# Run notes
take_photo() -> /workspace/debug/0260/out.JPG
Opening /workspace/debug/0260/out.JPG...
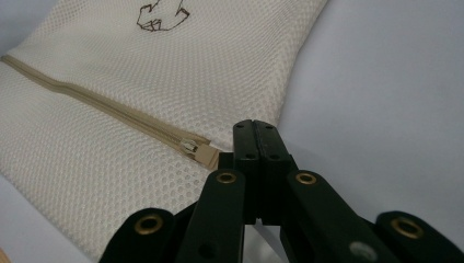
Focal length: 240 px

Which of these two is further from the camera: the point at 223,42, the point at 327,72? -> point at 223,42
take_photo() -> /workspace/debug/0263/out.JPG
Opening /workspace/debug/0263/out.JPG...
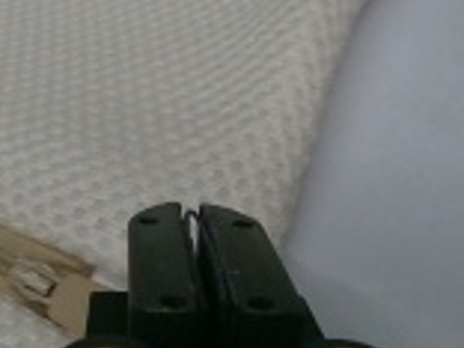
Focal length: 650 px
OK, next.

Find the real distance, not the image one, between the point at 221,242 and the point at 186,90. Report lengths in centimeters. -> 7.3
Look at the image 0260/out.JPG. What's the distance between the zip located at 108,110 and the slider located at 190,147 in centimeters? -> 8.8
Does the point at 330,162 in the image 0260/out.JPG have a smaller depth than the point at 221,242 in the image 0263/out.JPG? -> no
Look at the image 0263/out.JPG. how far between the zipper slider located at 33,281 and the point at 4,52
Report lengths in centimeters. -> 8.3
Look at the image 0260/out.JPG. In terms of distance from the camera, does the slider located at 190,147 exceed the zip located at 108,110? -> no
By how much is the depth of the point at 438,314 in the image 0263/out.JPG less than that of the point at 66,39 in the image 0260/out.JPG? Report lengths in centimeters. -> 12.8
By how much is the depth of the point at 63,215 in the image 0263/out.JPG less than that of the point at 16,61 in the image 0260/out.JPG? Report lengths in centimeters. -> 12.2
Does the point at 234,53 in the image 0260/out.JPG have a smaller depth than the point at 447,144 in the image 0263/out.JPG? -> no
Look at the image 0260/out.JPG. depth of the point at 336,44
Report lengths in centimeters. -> 15.5
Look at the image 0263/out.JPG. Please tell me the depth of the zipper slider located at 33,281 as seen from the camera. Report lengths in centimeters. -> 11.8
